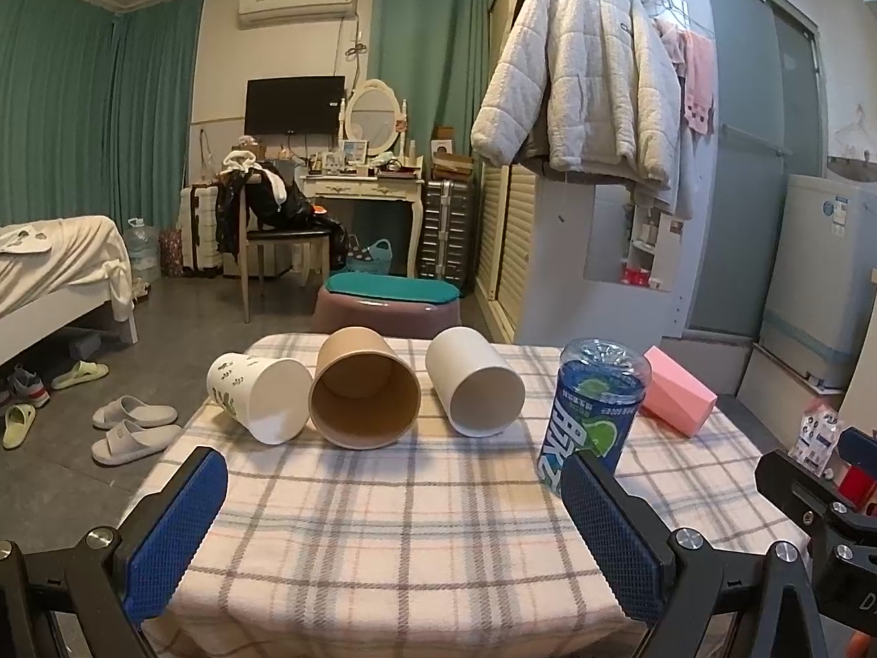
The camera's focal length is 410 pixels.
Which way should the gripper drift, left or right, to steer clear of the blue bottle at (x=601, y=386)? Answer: Left.
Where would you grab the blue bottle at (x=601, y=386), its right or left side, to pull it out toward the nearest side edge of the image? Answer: Right.
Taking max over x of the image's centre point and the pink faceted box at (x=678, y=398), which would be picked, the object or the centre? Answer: The object.
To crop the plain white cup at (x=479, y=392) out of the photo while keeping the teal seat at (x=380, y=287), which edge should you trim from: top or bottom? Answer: Bottom.
